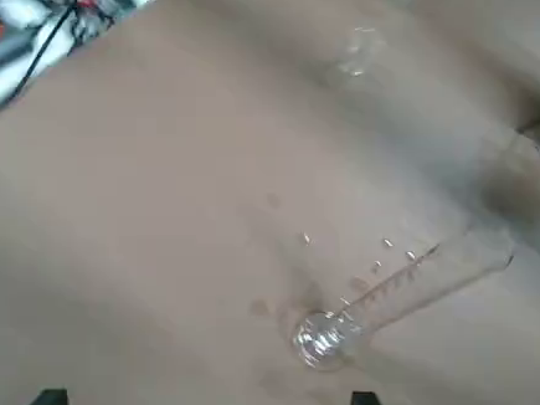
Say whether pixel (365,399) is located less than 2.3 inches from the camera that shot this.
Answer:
no
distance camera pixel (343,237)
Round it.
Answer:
21 inches
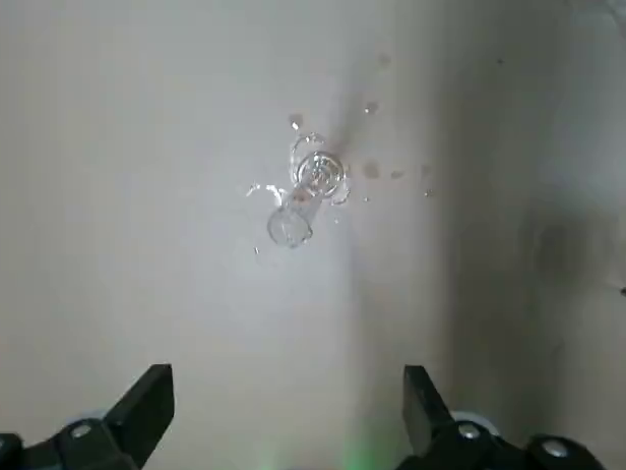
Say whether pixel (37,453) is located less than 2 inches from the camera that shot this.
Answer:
no
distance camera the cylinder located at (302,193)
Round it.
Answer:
21 inches
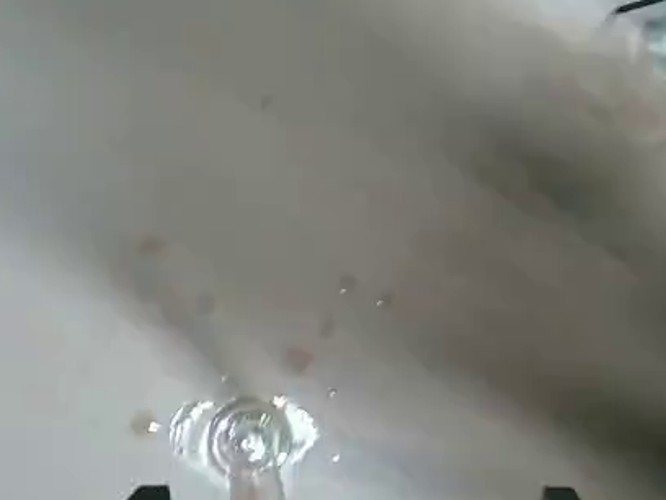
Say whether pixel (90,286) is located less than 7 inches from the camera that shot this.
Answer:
no
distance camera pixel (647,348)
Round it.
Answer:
20 inches
